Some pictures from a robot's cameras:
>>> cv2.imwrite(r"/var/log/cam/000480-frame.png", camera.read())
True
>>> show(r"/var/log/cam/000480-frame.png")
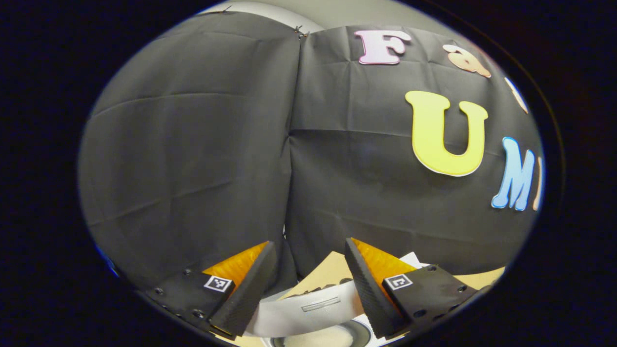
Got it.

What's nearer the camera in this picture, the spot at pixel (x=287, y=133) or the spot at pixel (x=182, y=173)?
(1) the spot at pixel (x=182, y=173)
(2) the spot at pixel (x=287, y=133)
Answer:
1
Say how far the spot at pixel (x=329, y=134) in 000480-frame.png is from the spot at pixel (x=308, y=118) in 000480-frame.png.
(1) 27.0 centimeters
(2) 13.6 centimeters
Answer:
2
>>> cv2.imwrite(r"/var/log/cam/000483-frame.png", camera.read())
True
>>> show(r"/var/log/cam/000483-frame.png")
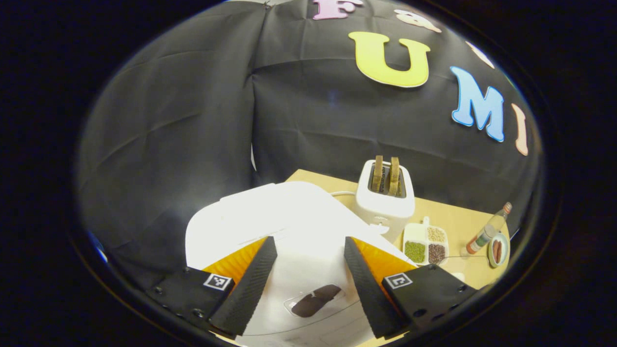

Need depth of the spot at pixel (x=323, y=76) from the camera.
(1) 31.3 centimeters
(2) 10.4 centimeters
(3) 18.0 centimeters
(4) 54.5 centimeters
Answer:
4
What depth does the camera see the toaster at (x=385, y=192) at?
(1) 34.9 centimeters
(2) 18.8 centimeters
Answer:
1
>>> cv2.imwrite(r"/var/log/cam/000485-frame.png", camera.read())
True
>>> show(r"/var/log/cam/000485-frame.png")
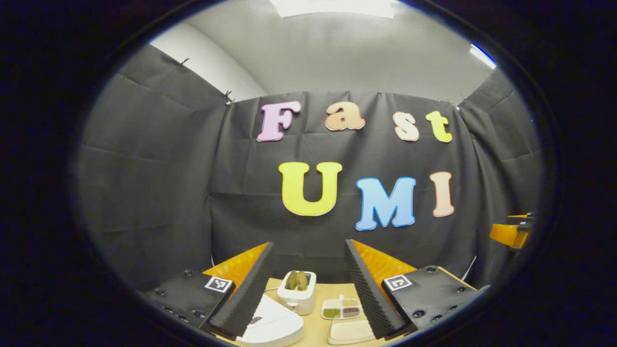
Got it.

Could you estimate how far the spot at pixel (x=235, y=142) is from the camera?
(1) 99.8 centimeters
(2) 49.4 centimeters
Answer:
1
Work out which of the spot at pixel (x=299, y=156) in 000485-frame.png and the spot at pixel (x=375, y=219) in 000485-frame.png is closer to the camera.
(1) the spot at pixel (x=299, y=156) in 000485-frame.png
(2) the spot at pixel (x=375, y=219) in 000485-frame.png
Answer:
2
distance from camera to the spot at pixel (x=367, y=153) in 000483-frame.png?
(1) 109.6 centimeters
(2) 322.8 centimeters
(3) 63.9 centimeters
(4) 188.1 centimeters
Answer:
3
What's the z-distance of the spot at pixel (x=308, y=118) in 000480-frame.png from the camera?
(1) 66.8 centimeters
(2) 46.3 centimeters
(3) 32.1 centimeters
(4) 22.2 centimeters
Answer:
1
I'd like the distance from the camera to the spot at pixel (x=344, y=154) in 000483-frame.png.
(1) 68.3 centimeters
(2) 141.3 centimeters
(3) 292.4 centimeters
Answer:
1
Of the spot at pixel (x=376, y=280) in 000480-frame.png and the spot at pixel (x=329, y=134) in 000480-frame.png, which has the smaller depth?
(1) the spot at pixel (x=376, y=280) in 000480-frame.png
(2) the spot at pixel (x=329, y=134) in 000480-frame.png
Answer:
1
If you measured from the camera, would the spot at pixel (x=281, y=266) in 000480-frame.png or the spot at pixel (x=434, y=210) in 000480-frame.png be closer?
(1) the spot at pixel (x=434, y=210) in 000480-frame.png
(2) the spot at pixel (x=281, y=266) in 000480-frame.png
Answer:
1
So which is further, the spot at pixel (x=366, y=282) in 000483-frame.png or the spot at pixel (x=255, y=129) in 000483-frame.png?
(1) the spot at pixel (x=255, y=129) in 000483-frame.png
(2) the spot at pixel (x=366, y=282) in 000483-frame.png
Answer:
1
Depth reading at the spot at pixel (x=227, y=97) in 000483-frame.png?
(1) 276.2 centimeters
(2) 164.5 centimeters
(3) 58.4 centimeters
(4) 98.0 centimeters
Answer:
3
